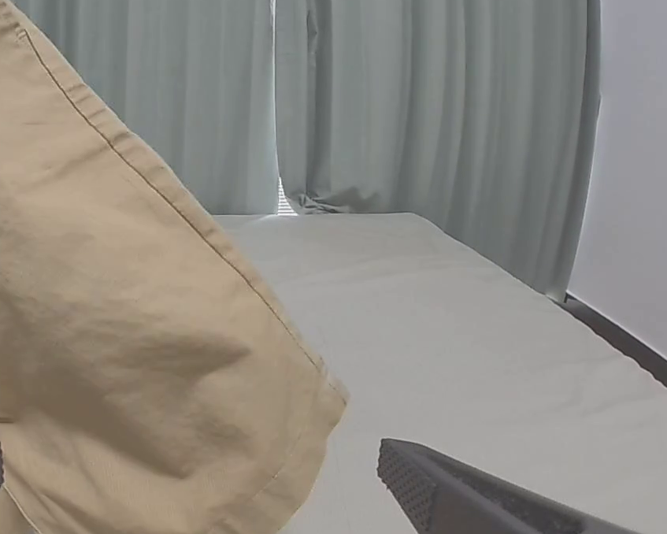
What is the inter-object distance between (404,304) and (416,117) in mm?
905

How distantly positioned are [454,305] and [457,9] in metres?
1.12

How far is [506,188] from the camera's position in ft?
5.40

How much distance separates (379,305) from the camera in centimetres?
84.5

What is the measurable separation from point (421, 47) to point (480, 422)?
51.16 inches

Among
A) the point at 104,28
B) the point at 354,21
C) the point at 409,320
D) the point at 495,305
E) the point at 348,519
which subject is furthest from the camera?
the point at 354,21

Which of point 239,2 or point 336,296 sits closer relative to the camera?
point 336,296

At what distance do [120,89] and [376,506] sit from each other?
1.36 metres

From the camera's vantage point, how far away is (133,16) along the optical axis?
107.6cm

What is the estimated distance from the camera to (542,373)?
671mm

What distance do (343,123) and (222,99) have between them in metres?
0.43

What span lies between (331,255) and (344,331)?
0.39 meters

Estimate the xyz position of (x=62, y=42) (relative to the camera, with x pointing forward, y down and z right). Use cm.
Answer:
(103.4, -76.9, -85.5)

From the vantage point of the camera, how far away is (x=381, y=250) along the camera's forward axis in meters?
1.18

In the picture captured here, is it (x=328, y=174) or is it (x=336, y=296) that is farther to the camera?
(x=328, y=174)

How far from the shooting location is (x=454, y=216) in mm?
1668

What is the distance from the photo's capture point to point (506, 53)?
145.1 cm

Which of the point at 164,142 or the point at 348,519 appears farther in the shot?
the point at 164,142

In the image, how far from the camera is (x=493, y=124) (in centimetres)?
154.3

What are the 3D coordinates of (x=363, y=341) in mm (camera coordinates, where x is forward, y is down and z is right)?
(706, 124, 53)

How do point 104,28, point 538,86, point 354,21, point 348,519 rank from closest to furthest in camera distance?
point 348,519 → point 104,28 → point 354,21 → point 538,86

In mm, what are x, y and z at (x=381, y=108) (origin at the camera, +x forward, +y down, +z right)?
(1425, -548, 189)

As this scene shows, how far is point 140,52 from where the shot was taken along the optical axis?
113.1 cm
